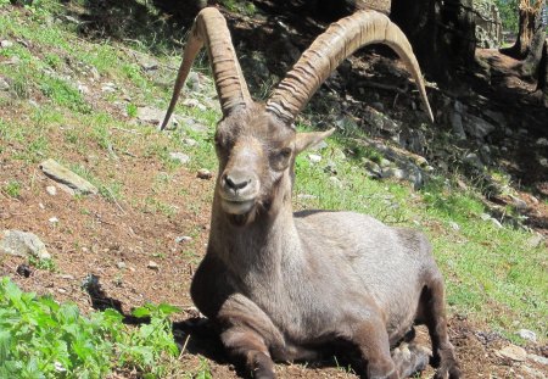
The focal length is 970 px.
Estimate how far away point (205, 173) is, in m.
11.38
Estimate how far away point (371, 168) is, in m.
14.58
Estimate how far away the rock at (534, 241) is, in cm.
1499.2
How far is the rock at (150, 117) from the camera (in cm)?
1260.9
